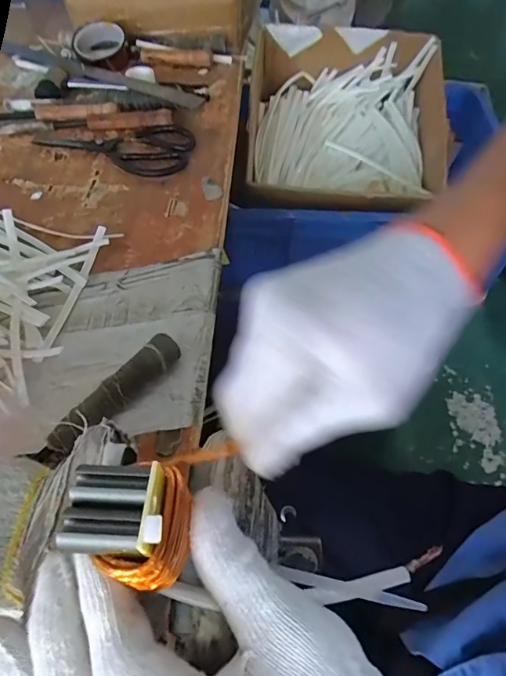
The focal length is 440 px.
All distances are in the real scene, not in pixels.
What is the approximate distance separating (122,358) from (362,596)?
288 millimetres

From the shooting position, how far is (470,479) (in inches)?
45.46

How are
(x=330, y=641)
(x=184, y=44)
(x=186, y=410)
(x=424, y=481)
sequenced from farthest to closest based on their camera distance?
(x=184, y=44) → (x=424, y=481) → (x=186, y=410) → (x=330, y=641)

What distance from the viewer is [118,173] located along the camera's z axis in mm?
606

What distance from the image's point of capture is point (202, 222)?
54.2 cm

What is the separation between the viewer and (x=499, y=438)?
4.021ft

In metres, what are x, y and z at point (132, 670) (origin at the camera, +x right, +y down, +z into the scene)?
(-0.042, 0.117, 0.156)

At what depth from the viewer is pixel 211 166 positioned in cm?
62.1

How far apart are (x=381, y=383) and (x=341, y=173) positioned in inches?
30.05

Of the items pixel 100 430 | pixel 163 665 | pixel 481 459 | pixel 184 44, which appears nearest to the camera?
pixel 163 665

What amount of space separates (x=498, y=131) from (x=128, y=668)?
1.147 meters

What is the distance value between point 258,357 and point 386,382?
0.057 m

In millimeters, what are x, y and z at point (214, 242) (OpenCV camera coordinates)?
(-45, -111, 519)

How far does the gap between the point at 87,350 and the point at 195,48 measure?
26.89 inches

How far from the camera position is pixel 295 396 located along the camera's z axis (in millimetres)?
199

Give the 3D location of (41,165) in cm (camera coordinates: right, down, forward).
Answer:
(-30.0, -24.4, 63.1)

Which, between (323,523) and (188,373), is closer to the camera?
(188,373)

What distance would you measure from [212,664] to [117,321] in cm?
32.8

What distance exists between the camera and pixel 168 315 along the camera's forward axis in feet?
1.480

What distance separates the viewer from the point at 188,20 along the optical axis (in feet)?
2.888

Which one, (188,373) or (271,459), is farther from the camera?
(188,373)

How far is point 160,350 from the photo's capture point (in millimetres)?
394

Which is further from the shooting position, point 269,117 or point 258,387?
point 269,117
